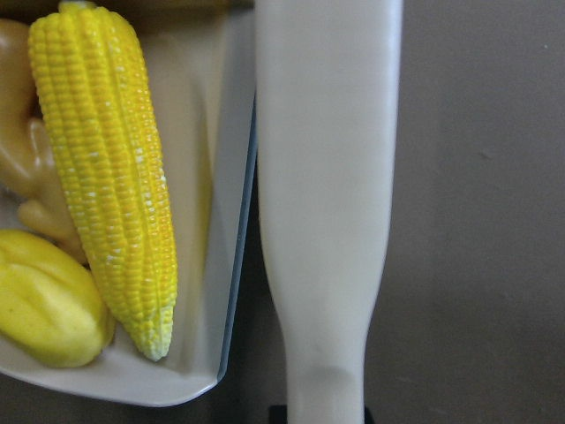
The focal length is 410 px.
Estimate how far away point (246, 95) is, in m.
0.238
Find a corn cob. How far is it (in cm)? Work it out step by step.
Pixel: (89, 70)
Endpoints: (63, 191), (162, 169)
Size in the image = √((162 − 63)² + (191 − 169)²) = 101 px
Real size ≈ 4.9 cm
Distance = focal length × real size ÷ size in the image = 410 × 4.9 ÷ 101 = 19.9 cm
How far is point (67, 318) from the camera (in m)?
0.210
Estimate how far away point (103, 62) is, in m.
0.191
